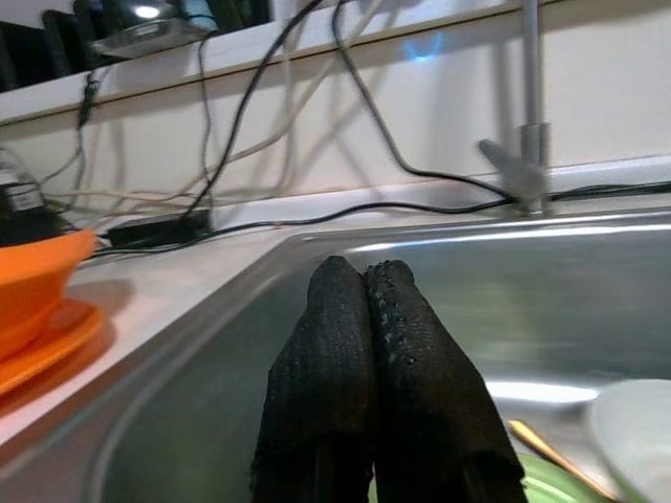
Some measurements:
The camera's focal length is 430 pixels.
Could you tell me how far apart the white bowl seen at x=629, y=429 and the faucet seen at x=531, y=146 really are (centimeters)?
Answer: 26 cm
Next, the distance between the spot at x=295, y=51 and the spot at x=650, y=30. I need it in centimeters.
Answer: 35 cm
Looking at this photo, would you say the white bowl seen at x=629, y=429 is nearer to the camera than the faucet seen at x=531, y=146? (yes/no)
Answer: yes
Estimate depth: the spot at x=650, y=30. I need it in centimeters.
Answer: 40 cm
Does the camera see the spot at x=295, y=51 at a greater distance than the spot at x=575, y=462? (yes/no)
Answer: yes
